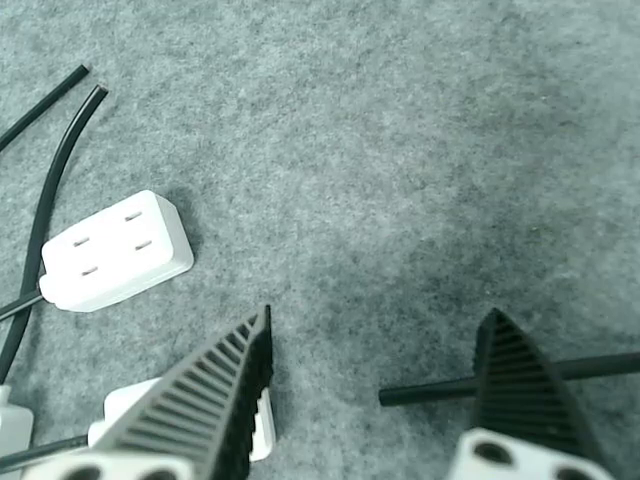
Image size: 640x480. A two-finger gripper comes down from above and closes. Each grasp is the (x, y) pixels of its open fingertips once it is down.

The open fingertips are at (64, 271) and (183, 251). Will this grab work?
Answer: No

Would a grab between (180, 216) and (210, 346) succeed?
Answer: No

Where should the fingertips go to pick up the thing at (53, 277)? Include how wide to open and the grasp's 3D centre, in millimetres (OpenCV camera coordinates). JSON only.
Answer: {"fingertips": [[105, 205], [139, 323]], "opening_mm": 52, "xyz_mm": [-76, 8, 176]}

